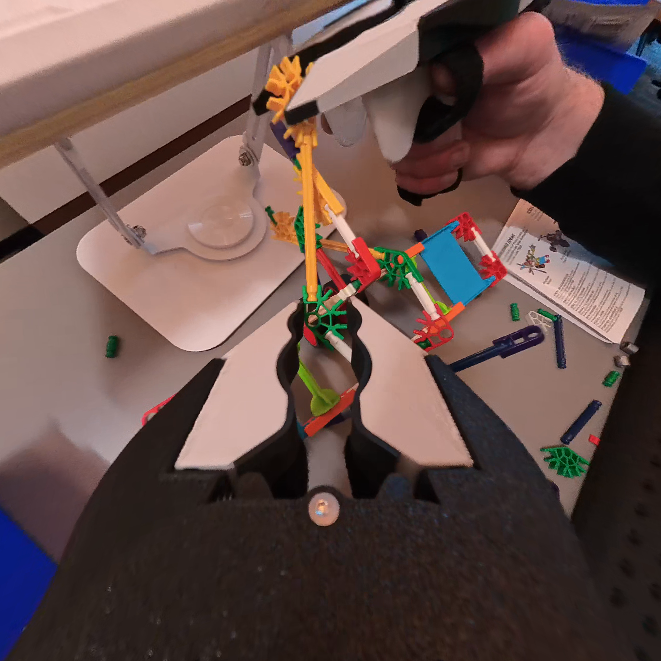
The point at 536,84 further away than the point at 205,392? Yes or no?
Yes
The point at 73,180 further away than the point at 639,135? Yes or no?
Yes
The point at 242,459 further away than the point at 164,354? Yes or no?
No
